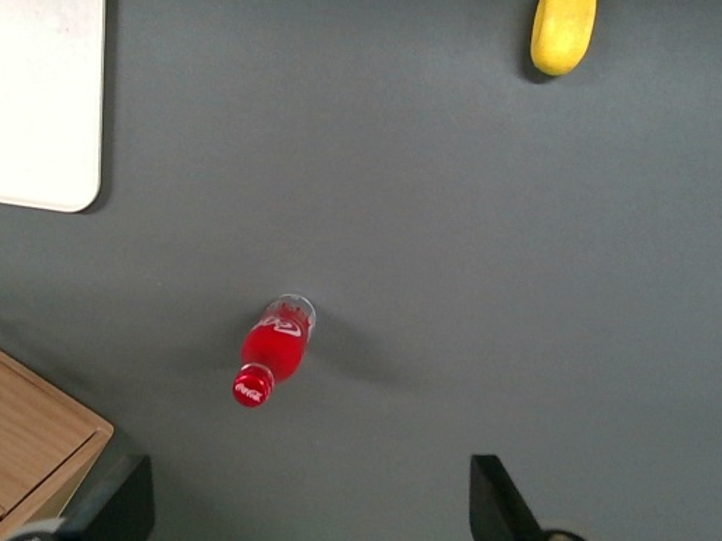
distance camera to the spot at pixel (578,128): 54 centimetres
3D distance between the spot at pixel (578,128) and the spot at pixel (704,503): 45 centimetres
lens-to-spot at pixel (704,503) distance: 62 centimetres
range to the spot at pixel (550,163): 55 centimetres
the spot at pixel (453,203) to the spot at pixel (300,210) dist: 16 centimetres
